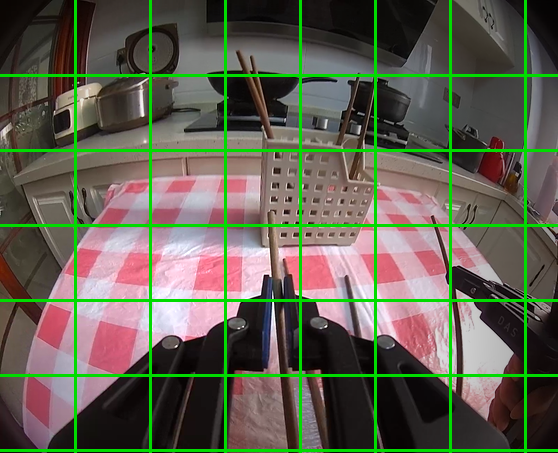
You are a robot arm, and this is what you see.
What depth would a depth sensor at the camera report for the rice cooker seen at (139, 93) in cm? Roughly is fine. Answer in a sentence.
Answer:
From the viewpoint of this photo, the rice cooker seen at (139, 93) is 48 centimetres away.
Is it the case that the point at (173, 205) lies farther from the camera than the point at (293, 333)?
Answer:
yes
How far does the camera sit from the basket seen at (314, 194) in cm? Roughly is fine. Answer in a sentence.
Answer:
The basket seen at (314, 194) is at a depth of 25 centimetres.
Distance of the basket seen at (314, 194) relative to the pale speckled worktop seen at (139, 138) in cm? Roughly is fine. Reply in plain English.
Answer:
Straight-line distance, the pale speckled worktop seen at (139, 138) to the basket seen at (314, 194): 47 centimetres.
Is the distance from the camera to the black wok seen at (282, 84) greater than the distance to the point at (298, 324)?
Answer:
yes
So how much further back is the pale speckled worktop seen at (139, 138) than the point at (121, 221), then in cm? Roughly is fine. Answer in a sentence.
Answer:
Depth-wise, the pale speckled worktop seen at (139, 138) exceeds the point at (121, 221) by 11 centimetres.
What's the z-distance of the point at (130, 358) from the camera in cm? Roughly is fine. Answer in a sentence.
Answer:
The depth at the point at (130, 358) is 15 centimetres.
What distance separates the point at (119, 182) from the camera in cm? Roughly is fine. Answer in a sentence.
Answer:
From the lens, the point at (119, 182) is about 44 centimetres away.
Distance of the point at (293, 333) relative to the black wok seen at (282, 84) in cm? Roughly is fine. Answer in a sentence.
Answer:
The distance from the black wok seen at (282, 84) to the point at (293, 333) is 66 centimetres.
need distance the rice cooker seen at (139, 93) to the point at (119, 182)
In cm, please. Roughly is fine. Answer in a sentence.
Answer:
Measured point to point, the rice cooker seen at (139, 93) and the point at (119, 182) are 32 centimetres apart.
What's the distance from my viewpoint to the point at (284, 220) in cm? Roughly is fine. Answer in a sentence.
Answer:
From the look of it, the point at (284, 220) is 27 centimetres from the camera.
